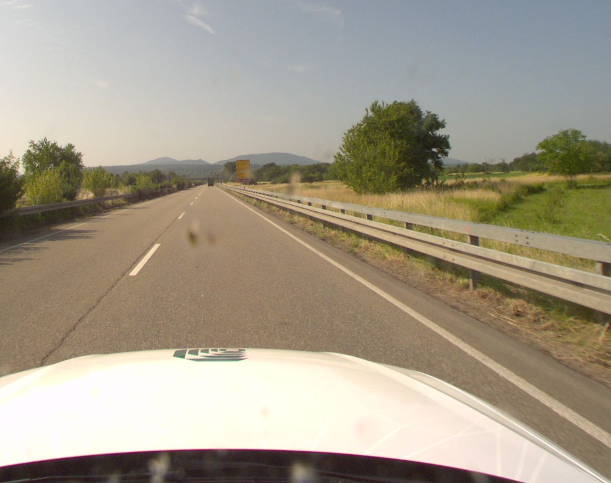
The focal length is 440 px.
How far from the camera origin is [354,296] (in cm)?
625

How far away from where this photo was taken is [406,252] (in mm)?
8813

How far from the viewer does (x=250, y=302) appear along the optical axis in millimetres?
5720

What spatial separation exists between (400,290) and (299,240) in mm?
5171

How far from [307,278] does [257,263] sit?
1.42m

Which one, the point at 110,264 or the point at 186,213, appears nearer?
the point at 110,264

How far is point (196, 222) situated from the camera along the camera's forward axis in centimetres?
1641

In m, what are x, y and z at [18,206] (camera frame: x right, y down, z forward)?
(-10.33, -1.12, 14.09)

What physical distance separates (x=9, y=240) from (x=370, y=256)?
977cm

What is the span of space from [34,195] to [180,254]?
11407 millimetres

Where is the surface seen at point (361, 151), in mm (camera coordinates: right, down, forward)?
(4608, -8002, 40910)

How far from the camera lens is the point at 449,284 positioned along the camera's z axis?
734cm

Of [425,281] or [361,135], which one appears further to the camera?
[361,135]

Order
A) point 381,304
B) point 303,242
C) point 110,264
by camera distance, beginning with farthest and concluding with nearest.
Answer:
point 303,242, point 110,264, point 381,304

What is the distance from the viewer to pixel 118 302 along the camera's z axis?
552 centimetres

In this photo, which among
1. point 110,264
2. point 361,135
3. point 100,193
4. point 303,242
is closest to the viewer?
point 110,264

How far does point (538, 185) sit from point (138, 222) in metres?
54.8

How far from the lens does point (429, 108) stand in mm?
55272

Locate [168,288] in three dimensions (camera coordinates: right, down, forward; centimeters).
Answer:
(-201, 69, 626)

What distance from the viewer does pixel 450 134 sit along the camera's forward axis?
5859cm

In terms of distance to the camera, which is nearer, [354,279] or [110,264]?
[354,279]

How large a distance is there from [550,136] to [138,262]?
62470 mm

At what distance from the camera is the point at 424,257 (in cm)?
810
